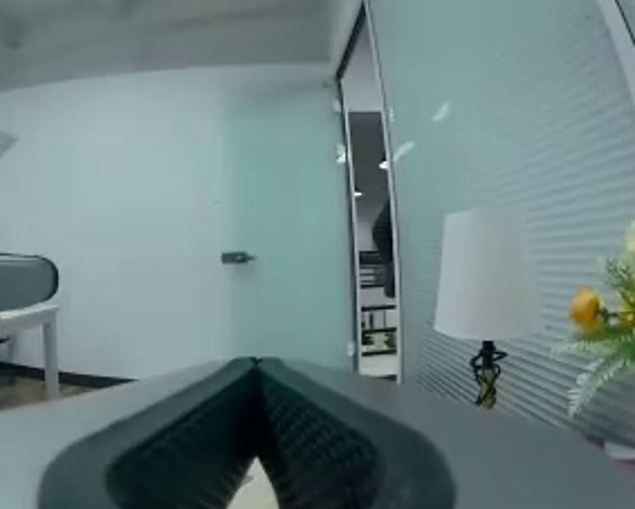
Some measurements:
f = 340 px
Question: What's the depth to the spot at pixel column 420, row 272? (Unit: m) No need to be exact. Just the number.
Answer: 1.27

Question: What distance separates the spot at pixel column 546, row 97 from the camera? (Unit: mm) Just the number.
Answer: 586

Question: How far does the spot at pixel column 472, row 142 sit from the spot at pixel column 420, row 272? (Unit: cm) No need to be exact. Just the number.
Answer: 54

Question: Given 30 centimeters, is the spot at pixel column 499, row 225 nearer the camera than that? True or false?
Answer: False.

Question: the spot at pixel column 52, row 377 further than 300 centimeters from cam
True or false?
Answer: False.

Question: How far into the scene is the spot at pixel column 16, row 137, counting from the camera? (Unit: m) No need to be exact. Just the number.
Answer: 2.08

